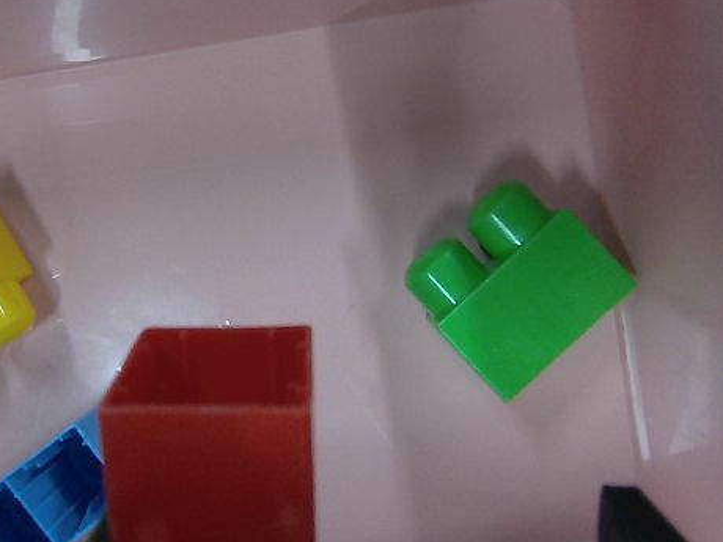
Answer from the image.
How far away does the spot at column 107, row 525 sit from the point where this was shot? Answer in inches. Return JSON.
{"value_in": 4.8}
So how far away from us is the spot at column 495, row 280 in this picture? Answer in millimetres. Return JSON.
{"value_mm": 263}
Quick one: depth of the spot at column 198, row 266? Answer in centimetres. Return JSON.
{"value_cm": 29.3}
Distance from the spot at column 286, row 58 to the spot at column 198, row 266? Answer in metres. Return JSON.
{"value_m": 0.091}
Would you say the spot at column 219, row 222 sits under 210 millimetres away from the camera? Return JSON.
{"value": false}
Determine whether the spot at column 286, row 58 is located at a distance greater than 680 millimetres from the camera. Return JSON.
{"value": false}
